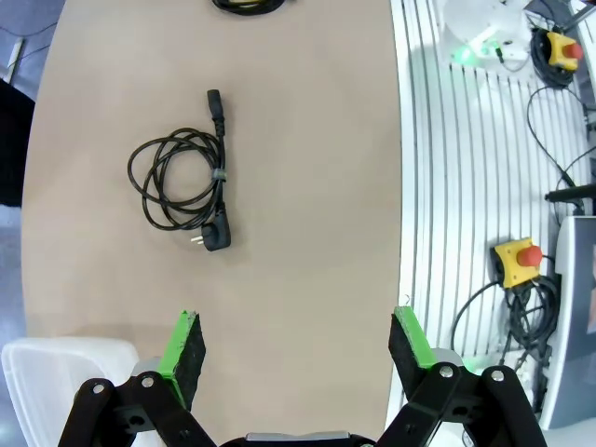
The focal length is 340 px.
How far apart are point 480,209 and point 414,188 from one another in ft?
0.475

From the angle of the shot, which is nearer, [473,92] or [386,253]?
[386,253]

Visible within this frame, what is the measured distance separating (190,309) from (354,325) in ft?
0.727

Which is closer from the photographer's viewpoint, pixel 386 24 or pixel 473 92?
pixel 386 24

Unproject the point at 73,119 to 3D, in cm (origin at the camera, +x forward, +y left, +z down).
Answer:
(43.4, 35.7, -17.5)

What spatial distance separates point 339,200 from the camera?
43.7 cm

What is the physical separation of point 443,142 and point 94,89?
24.41 inches

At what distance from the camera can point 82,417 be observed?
0.236 ft

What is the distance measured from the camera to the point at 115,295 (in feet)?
1.420

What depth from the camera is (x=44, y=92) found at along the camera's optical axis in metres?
0.434

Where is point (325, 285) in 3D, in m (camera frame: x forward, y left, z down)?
(0.436, -0.036, 0.073)

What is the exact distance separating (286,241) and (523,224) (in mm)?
507

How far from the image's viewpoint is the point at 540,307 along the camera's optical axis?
0.584m

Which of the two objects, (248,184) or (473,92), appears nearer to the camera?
(248,184)

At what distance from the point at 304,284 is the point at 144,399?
1.163ft

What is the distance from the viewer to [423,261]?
585 mm

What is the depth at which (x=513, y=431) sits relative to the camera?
0.210 feet

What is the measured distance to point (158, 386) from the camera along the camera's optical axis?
0.091m

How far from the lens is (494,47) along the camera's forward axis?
546mm

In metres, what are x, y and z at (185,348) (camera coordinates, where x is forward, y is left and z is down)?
(0.117, 0.042, 0.045)

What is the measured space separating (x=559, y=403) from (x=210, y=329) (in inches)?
29.59
